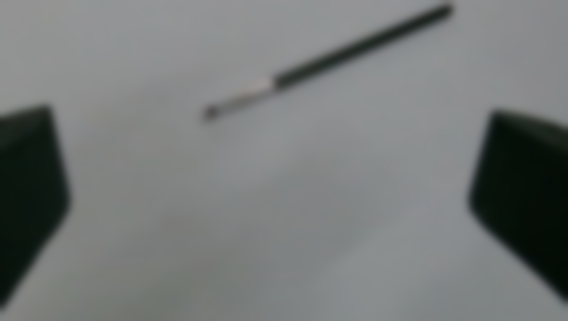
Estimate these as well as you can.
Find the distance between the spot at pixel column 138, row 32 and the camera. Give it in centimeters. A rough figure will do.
20
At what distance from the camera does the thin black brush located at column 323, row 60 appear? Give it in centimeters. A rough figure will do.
20
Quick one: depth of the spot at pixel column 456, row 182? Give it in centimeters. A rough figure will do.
19
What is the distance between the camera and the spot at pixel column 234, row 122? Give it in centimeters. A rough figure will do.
18
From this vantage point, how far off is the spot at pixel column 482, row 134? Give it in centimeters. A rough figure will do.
20
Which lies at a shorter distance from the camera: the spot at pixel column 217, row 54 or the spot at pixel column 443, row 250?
spot at pixel column 443, row 250
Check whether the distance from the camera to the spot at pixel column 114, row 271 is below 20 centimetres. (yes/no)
yes
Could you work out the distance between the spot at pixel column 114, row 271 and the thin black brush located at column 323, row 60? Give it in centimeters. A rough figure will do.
13
